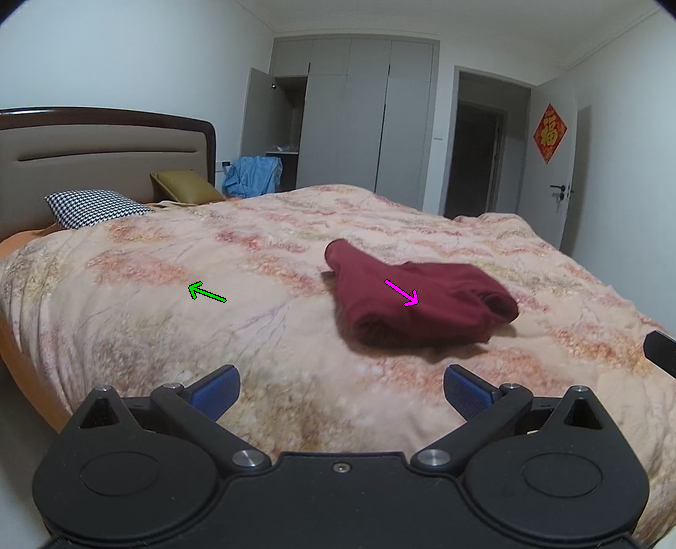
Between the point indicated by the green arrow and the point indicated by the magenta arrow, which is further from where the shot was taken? The point indicated by the green arrow is farther.
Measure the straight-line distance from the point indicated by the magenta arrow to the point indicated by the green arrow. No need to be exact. Roughly 1 ft in a straight line.
